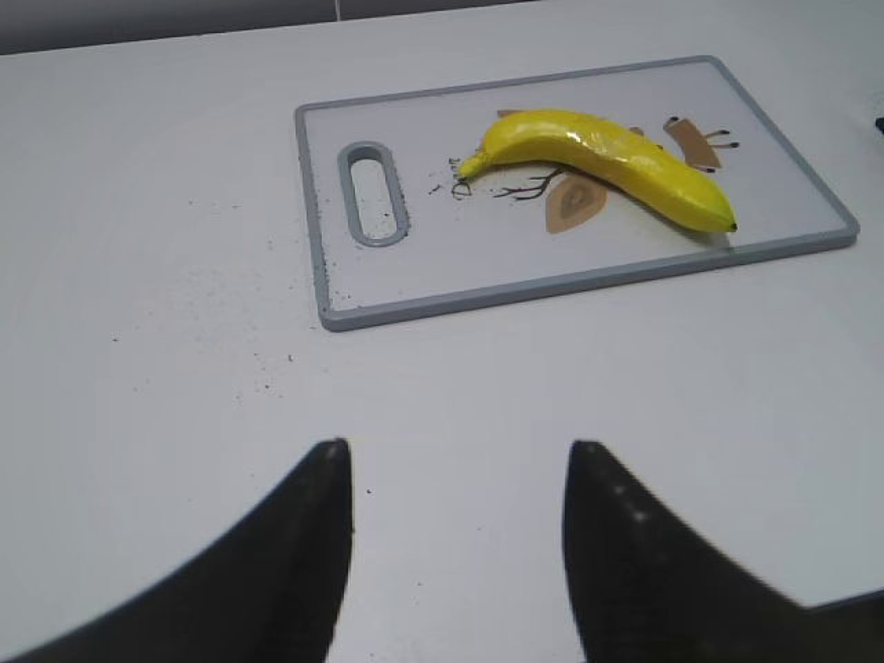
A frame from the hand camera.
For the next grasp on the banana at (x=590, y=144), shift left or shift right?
right
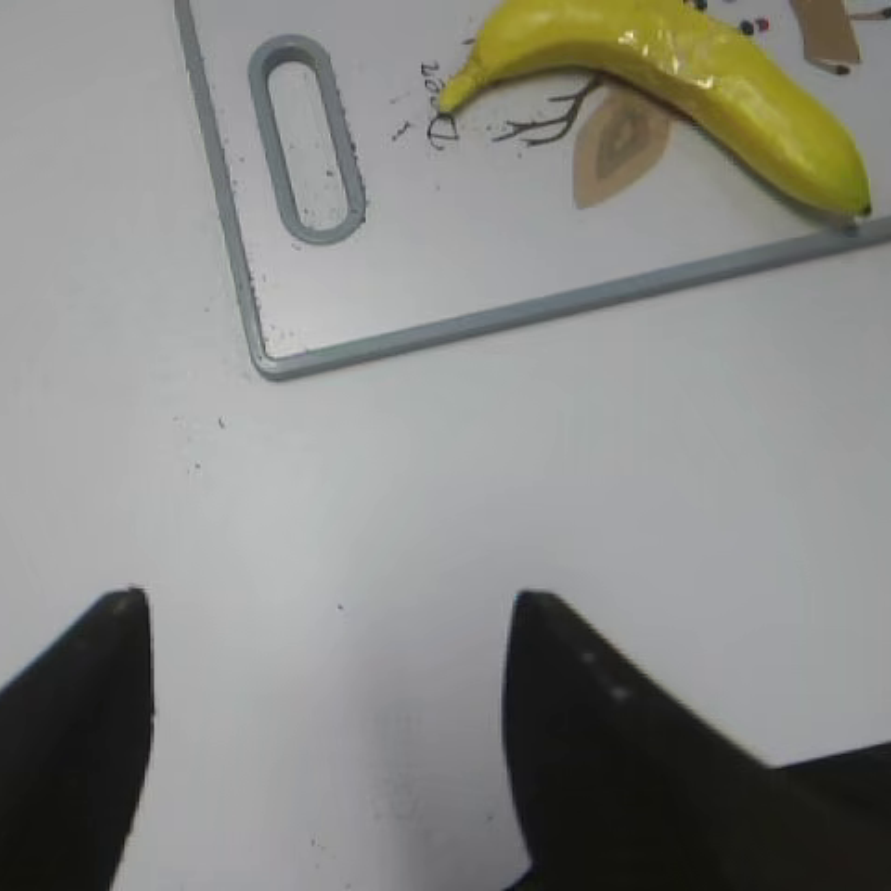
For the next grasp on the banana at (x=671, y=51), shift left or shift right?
right
